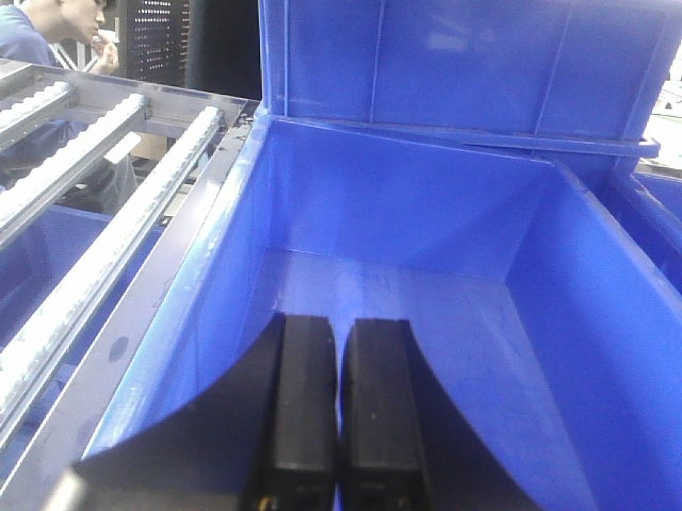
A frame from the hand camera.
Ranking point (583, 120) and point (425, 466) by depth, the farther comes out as point (583, 120).
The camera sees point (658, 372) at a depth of 14.9 inches.
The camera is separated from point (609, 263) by 18.0 inches.
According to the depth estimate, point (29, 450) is 14.5 inches from the camera.
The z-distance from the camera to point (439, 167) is 23.8 inches.
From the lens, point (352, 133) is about 23.3 inches away.
